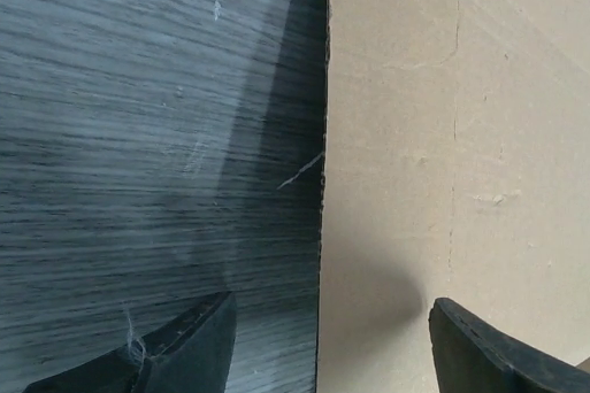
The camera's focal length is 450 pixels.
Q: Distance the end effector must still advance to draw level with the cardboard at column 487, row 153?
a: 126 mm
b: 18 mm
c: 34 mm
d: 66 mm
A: d
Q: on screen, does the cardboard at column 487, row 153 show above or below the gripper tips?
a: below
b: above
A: b
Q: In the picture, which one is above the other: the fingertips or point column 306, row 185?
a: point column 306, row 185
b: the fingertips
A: a
